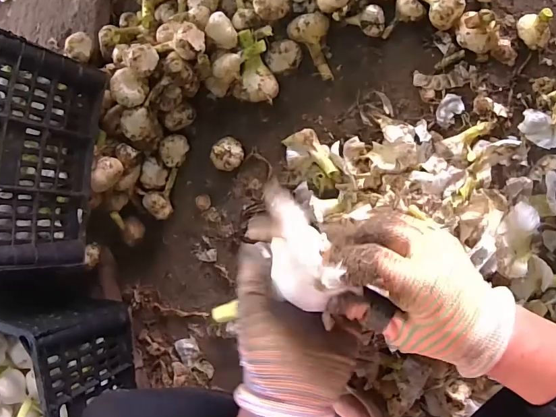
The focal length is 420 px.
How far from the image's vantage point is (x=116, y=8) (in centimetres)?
73.8

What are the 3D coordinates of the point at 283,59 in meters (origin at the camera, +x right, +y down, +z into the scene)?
(0.005, -0.234, 0.625)

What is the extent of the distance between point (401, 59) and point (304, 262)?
1.518ft

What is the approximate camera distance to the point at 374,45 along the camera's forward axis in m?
0.609

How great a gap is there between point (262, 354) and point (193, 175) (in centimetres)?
48.1

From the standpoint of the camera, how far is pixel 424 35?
58.1 centimetres

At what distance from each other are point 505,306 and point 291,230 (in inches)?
6.05

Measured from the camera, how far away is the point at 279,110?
25.96 inches

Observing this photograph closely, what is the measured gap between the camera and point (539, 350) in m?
0.226

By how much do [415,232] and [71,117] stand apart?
520 millimetres

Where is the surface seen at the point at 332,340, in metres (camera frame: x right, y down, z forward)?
(0.037, 0.093, 0.280)

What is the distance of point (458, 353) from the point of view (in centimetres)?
23.7

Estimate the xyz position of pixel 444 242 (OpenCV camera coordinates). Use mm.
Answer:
(107, 23, 251)

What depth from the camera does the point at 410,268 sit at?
0.221 m

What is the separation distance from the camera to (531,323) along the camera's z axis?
0.784 ft

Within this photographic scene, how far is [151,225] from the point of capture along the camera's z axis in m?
0.720
